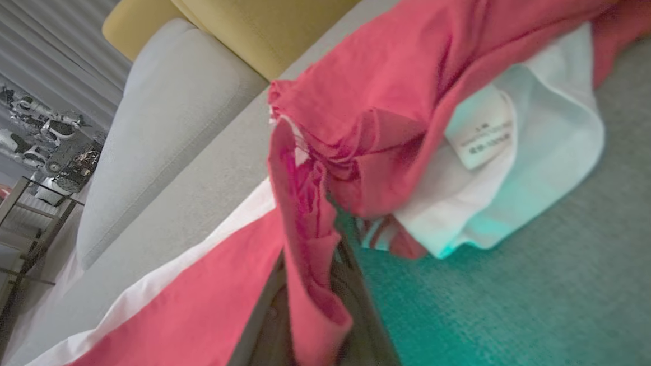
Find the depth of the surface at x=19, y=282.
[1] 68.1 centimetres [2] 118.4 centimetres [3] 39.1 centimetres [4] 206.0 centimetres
4
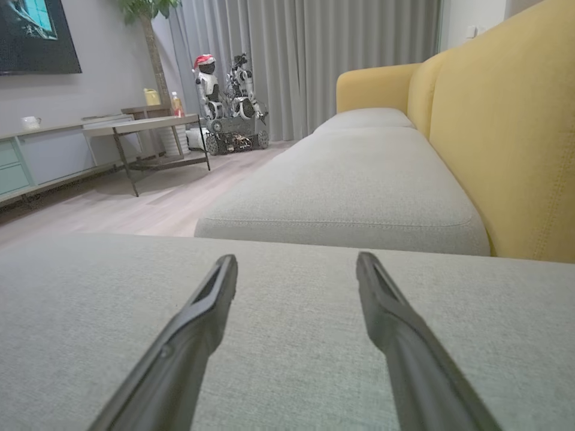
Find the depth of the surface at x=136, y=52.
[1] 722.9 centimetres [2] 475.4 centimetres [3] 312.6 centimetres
3
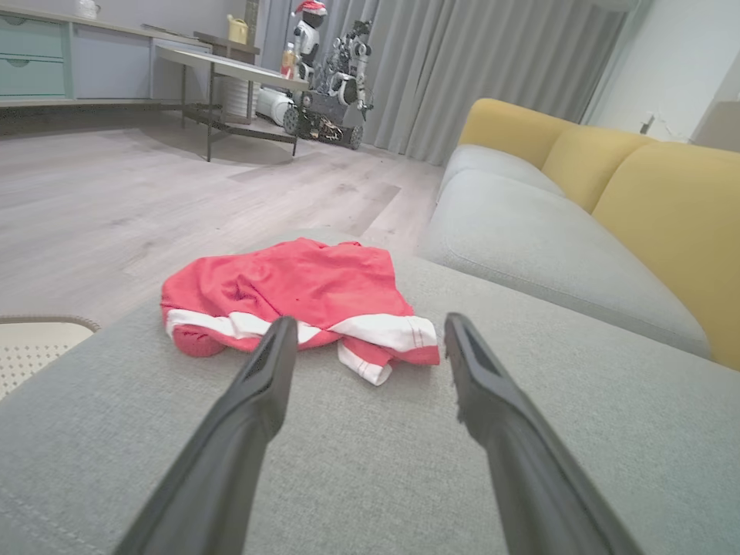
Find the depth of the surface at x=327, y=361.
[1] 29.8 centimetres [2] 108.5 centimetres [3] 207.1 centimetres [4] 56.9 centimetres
1
